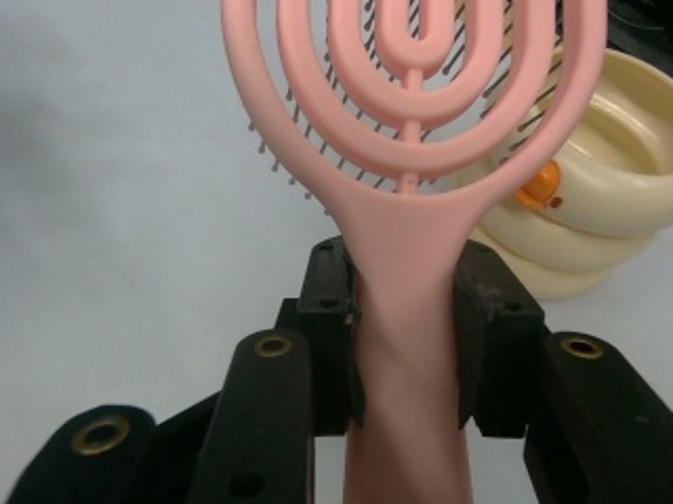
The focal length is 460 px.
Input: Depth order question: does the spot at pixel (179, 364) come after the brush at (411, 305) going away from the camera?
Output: yes
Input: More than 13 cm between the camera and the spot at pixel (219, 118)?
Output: yes
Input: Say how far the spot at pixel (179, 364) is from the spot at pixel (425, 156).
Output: about 18 cm
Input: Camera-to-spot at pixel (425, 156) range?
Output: about 7 cm
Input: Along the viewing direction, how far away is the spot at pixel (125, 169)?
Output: about 27 cm
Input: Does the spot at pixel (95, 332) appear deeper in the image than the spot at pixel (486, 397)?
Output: yes
